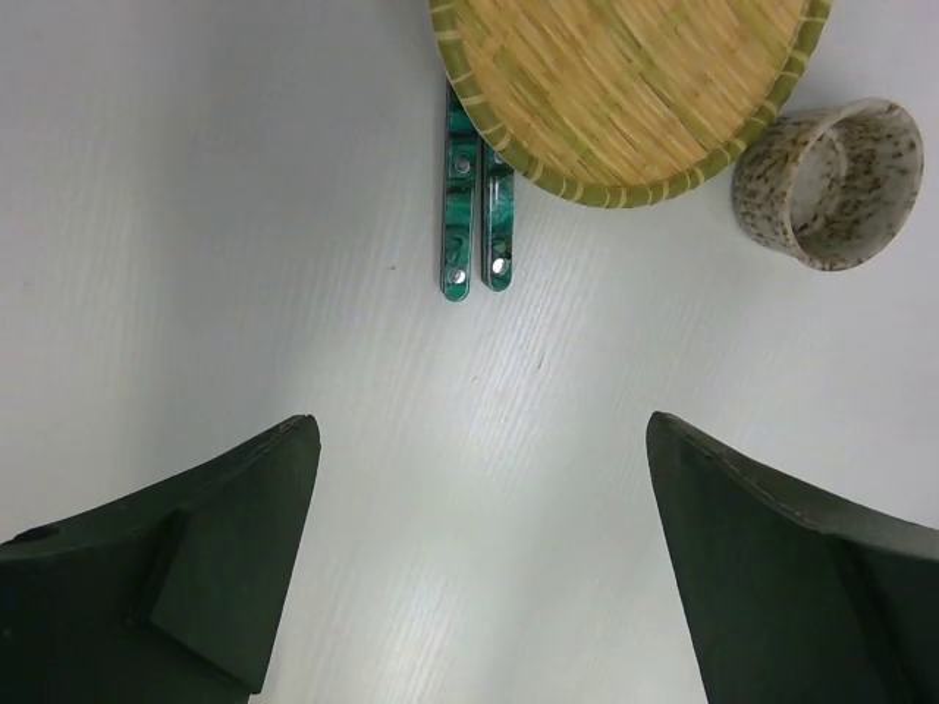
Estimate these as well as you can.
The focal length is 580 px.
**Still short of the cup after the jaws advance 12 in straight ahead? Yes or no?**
no

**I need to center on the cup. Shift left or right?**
right

